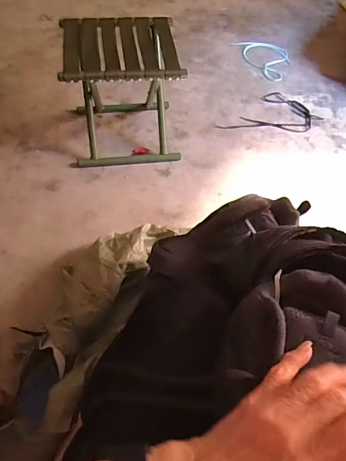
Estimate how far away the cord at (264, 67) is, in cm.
150.2
